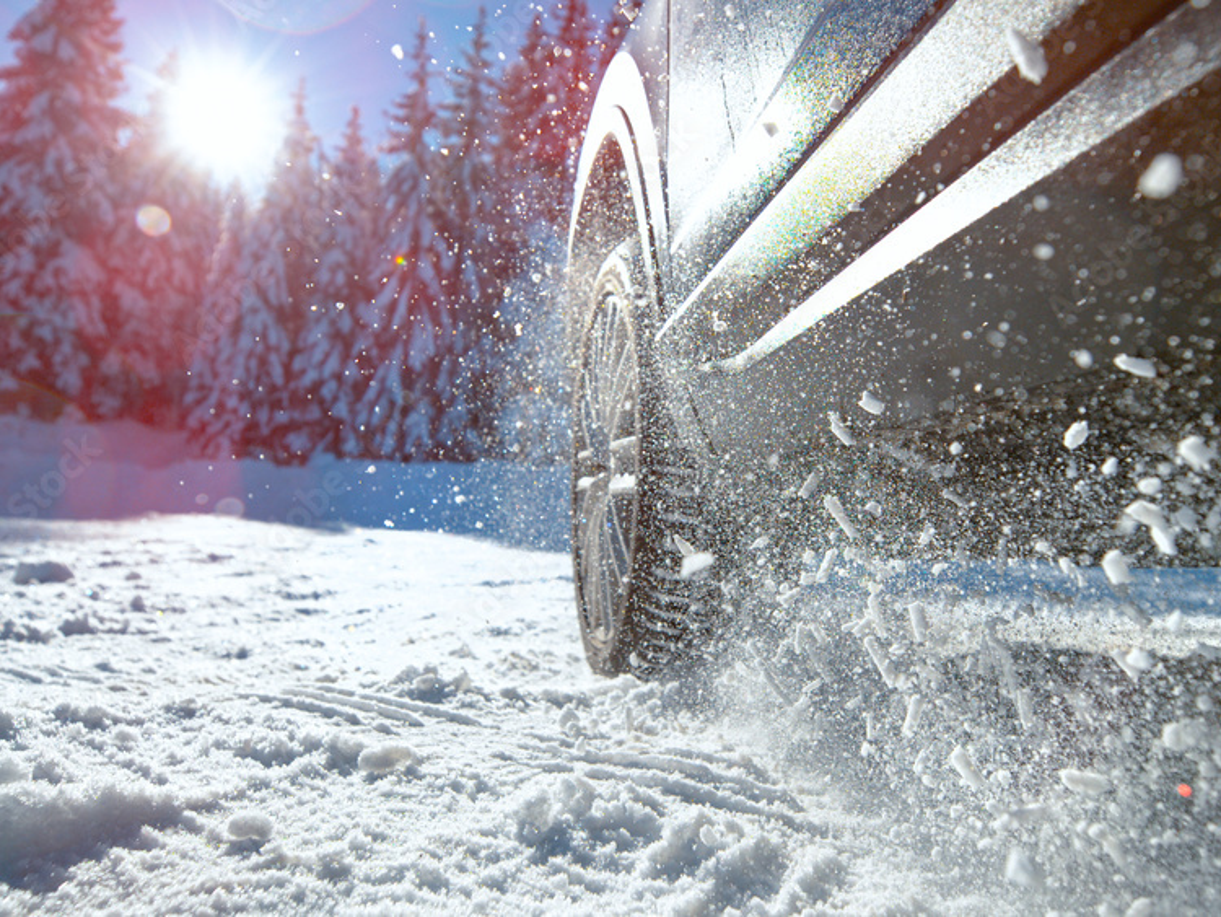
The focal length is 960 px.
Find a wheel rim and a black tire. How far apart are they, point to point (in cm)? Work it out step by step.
Wheel rim: at (606, 465), depth ≈ 151.8 cm
Black tire: at (634, 495), depth ≈ 131.5 cm
Difference in the image plane ≈ 7.0 cm
Depth difference = 151.8 - 131.5 = 20.3 cm
Total distance = √(difference in the image plane² + depth difference²) = √(7.0² + 20.3²) = 21.5 cm
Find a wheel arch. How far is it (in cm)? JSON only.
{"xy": [616, 184], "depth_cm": 167.1}
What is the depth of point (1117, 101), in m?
0.64
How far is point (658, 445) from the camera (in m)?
1.31
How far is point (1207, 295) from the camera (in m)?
0.64
